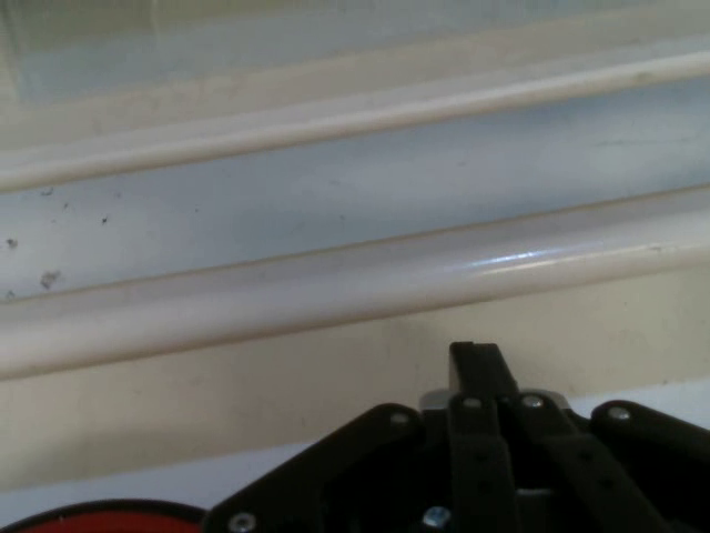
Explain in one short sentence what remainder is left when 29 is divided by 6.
Dividing 29 by 6 leaves a remainder of 5.
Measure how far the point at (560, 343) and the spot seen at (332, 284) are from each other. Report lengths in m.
It's about 0.120 metres.
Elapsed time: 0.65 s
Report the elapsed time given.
0.65 s
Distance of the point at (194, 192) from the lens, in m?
Roughly 0.303 metres.
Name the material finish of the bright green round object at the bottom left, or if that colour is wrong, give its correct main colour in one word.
Red
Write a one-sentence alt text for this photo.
A black robotic gripper points toward a pale surface with long raised ridges.
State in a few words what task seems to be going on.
Unclear; gripper near a pale ridged surface
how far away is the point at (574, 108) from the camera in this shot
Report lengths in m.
I'd say 0.308 metres.
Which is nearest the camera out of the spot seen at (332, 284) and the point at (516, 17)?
Looks like the spot seen at (332, 284).
